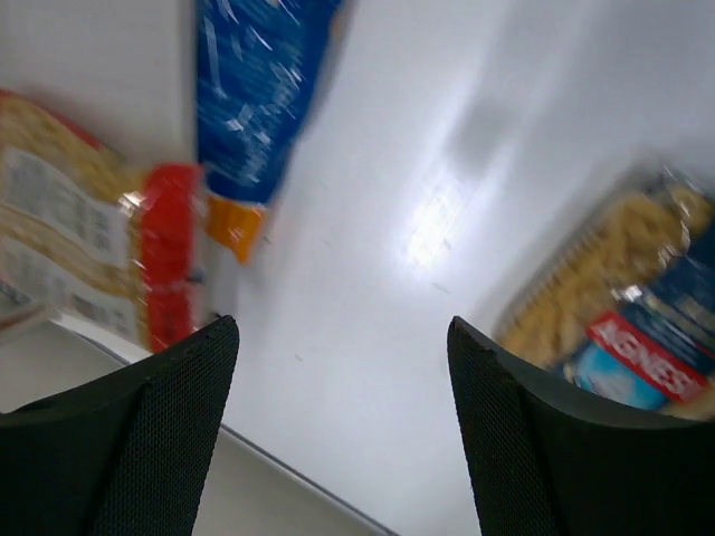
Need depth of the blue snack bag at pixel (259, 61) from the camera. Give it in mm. approx. 302 millimeters
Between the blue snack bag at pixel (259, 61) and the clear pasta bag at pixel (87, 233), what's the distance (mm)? approx. 172 millimeters
